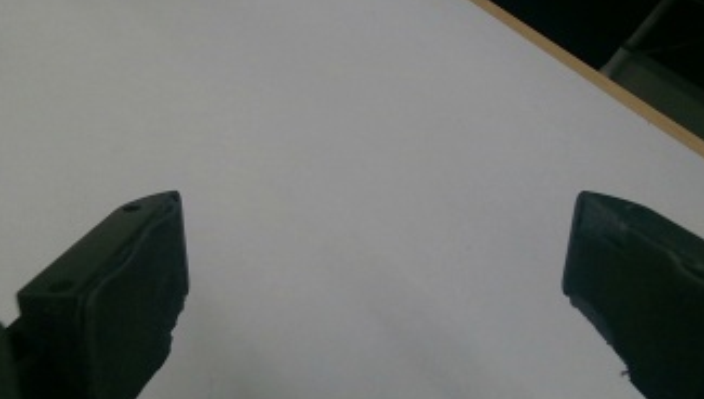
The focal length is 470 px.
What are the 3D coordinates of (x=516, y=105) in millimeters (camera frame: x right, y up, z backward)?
(111, 64, -319)

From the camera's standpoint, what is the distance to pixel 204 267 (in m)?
0.16

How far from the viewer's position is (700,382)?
0.07 m

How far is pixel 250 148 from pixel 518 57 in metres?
0.26

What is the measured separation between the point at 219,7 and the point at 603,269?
261 millimetres

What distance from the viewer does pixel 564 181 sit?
0.27m

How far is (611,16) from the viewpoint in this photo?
1.45 metres

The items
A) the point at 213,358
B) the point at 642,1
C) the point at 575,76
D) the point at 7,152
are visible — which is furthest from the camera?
the point at 642,1

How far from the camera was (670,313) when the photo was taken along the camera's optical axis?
72 millimetres

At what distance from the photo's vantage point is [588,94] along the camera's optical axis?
372 millimetres

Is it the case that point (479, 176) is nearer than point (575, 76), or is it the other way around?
point (479, 176)

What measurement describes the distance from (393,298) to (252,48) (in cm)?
16.2

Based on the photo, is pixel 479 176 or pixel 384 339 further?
pixel 479 176

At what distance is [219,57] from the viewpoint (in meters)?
0.24

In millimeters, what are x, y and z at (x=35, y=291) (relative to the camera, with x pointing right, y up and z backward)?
(-41, -12, -59)

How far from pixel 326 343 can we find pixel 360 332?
0.045 feet

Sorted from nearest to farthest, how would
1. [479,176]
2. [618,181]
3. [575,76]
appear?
1. [479,176]
2. [618,181]
3. [575,76]

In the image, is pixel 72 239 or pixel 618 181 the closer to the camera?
pixel 72 239

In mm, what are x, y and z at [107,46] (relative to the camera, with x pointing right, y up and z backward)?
(-117, 73, -219)

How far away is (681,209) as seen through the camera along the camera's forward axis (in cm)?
29.8

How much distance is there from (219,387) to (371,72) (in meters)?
0.20

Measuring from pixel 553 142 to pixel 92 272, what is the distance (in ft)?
0.96

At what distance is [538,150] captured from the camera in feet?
0.95
